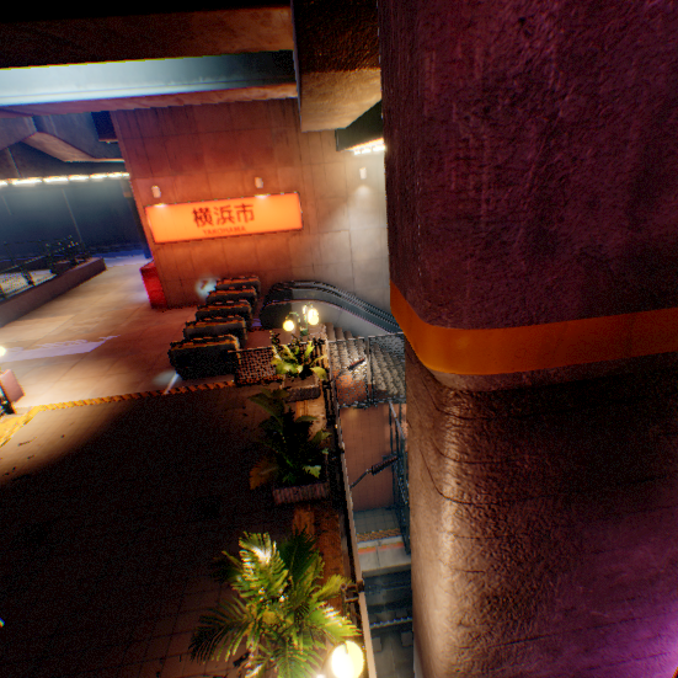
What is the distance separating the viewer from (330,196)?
18.3m

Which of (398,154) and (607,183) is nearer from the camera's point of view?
(607,183)

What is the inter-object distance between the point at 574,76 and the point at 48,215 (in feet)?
163

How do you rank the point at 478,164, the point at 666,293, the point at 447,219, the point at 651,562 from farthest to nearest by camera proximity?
the point at 651,562 > the point at 666,293 > the point at 447,219 > the point at 478,164

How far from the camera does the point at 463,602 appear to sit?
353cm

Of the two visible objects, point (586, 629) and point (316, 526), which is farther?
point (316, 526)

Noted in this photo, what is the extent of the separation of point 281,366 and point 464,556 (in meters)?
7.91

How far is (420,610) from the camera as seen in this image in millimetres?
4790

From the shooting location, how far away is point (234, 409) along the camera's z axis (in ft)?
35.7

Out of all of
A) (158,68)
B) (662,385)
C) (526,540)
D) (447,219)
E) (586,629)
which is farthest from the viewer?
(158,68)

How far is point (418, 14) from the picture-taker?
1912 mm

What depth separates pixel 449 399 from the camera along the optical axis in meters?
2.71

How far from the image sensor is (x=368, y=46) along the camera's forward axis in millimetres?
4147

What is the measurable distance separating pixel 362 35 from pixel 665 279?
358 centimetres

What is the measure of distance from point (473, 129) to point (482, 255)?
0.63 m

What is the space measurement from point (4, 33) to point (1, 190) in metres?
45.0

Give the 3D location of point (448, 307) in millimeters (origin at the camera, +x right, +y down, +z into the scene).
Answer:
(666, -191, 2348)

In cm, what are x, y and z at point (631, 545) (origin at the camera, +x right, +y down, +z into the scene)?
(262, 185, 336)

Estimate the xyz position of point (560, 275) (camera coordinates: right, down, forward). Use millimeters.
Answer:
(1276, -365, 2208)

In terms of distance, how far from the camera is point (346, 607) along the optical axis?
4.78 metres

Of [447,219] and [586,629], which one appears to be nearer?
[447,219]

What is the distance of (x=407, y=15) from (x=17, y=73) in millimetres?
11548

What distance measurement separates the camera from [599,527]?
3220 mm
